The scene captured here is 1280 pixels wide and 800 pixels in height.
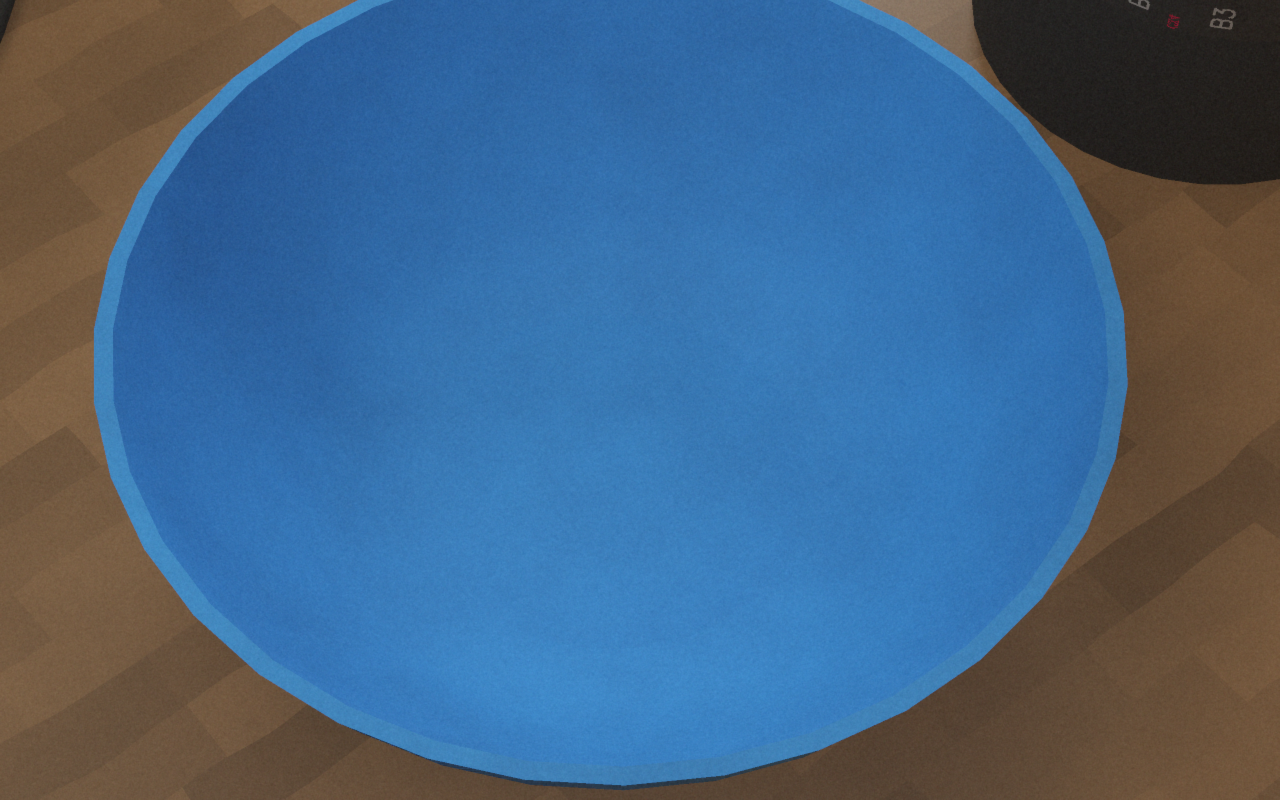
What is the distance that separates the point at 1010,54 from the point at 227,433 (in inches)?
6.73

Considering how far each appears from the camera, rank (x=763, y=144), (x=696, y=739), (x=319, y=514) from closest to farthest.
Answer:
1. (x=696, y=739)
2. (x=319, y=514)
3. (x=763, y=144)

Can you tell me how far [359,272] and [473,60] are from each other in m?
0.04

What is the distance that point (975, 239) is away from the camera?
0.47m

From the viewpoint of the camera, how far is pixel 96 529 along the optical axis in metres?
0.47

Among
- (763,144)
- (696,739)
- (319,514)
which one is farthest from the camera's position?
(763,144)

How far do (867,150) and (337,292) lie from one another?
9.7 centimetres

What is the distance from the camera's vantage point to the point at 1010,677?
0.45 meters

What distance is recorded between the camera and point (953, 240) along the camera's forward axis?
46.8 centimetres

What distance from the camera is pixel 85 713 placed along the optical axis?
17.53 inches

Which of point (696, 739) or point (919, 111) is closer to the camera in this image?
point (696, 739)

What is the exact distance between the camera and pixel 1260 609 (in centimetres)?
45.9

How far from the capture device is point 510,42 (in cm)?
48.2

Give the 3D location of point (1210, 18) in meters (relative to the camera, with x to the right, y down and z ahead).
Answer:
(0.101, -0.067, 0.476)

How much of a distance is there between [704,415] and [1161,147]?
4.10 inches

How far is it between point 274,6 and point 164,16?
2.2 centimetres

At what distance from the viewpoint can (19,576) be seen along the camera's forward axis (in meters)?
0.46

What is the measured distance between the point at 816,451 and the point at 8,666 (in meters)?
0.14

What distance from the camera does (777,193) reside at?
487mm

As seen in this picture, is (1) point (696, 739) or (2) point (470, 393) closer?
(1) point (696, 739)

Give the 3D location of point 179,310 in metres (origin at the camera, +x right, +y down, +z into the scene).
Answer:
(-0.077, -0.015, 0.449)

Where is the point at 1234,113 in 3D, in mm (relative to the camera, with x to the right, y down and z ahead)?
(109, -53, 495)
